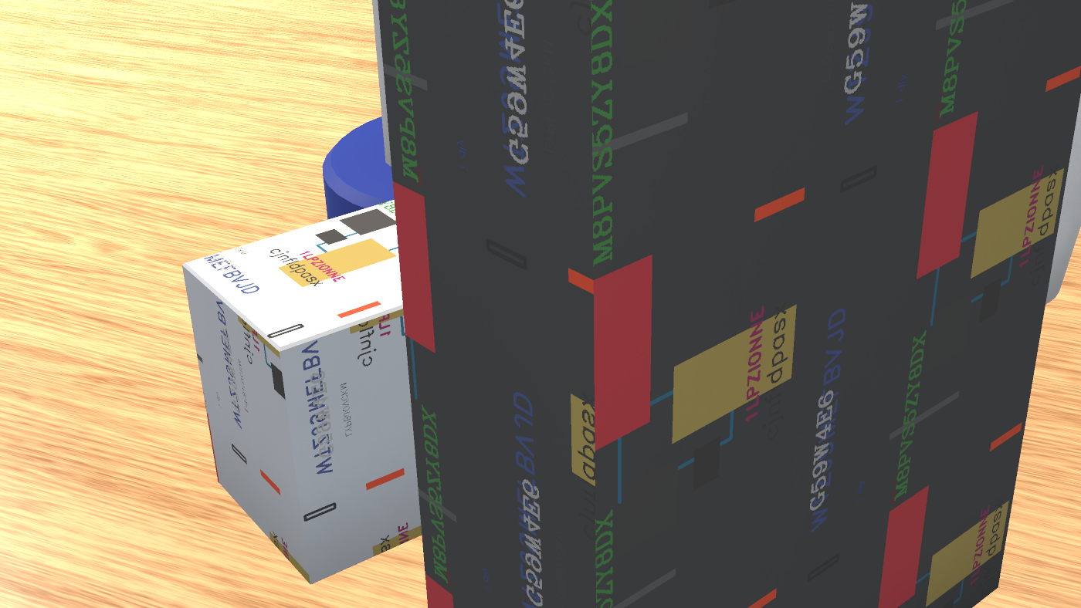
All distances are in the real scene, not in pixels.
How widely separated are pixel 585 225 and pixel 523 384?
0.044m

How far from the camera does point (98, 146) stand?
72.2 cm

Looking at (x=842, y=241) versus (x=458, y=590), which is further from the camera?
(x=458, y=590)

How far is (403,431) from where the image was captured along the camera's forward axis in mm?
412

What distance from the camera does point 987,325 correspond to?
1.125 ft

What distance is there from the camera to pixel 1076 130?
0.502m

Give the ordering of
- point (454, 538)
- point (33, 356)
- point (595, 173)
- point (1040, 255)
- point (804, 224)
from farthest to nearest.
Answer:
1. point (33, 356)
2. point (1040, 255)
3. point (454, 538)
4. point (804, 224)
5. point (595, 173)

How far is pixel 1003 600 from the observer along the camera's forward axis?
0.401 m

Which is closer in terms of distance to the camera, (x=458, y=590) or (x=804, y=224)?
(x=804, y=224)

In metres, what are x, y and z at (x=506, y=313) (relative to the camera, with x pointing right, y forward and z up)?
(-0.006, 0.264, -0.002)

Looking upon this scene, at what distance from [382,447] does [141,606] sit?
0.274 ft

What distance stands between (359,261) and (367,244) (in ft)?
0.036

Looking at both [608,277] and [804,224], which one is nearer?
[608,277]

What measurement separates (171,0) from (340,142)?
38.4 cm

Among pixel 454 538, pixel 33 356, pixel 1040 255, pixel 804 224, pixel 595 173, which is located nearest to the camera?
pixel 595 173

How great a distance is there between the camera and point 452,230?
0.269 metres

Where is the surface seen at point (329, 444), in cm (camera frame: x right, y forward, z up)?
(-6.0, 39.8, -4.0)

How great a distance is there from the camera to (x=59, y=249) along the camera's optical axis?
24.29 inches

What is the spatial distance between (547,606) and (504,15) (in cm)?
12.3

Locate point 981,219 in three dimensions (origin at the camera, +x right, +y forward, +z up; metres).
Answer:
(0.101, 0.323, 0.019)

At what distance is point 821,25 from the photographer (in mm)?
258

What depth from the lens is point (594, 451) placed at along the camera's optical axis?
25.7 centimetres

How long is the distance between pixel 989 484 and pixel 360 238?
19.6 centimetres
